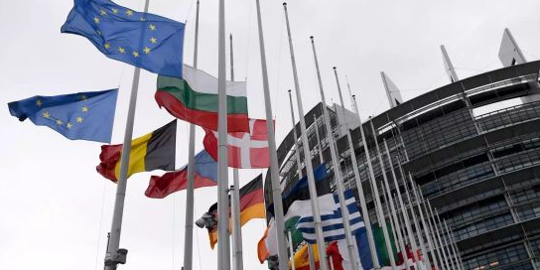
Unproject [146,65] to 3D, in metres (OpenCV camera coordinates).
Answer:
(-3.38, -1.92, 13.38)

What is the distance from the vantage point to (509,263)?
158 feet

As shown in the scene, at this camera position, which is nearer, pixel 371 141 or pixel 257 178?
pixel 257 178

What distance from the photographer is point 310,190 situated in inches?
622

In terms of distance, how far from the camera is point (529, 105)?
186 ft

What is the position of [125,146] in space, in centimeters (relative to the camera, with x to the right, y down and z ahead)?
(-385, 31, 1303)

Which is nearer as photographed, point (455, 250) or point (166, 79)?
point (166, 79)

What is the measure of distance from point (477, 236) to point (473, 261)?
332 centimetres

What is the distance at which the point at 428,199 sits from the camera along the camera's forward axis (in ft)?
173

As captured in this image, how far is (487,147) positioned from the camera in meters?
54.1

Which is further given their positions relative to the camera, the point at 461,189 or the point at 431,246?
the point at 461,189

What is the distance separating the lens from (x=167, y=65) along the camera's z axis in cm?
1359

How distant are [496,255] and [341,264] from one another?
119 ft

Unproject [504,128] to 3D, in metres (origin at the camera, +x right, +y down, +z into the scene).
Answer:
(26.25, -0.73, 52.96)

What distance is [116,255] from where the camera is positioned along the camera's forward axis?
434 inches

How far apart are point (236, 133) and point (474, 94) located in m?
52.3

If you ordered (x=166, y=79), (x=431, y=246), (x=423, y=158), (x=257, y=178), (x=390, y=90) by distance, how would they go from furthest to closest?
(x=390, y=90), (x=423, y=158), (x=431, y=246), (x=257, y=178), (x=166, y=79)

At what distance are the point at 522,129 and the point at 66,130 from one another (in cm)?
5183

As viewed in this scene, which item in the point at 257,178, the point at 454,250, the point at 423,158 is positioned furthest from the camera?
the point at 423,158

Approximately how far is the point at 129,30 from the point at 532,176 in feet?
162

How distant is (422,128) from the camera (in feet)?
199

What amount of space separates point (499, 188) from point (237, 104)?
150 feet

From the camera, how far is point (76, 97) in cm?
1406
